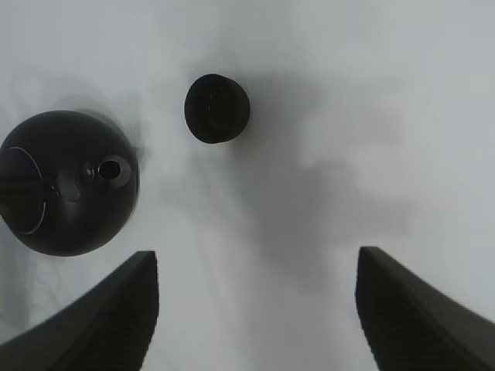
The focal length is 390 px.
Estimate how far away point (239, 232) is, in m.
0.32
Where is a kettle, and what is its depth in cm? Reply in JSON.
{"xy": [70, 182], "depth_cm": 29.3}
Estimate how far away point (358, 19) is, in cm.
25.8
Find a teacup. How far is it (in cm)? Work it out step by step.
Position in the image: (217, 108)
Edges: (217, 74), (217, 143)
Span in the image = 143 − 74 = 69 px
Physical span ≈ 4.9 cm
Depth = focal length × physical span ÷ span in the image = 390 × 4.9 ÷ 69 = 27.7 cm
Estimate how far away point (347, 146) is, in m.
0.27
